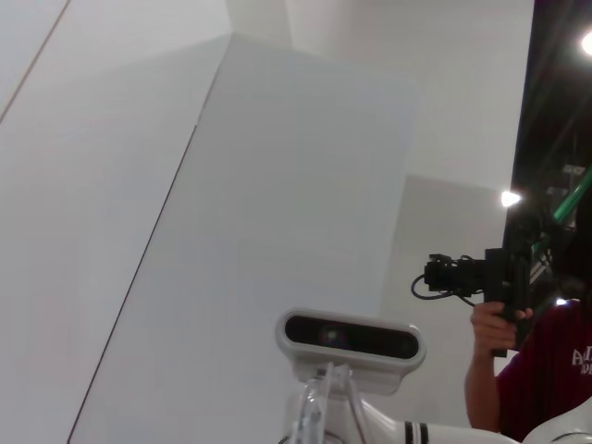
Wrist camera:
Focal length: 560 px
Point (267, 396) lies at roughly 82 cm from the camera.
Measured from the camera, the farther of point (274, 100) and point (306, 47) is point (306, 47).
The camera is separated from point (276, 354) by 84 cm.
Depth-wise, of point (116, 410) and point (489, 215), the nearer is point (116, 410).
The depth of point (443, 239) is 203 cm.
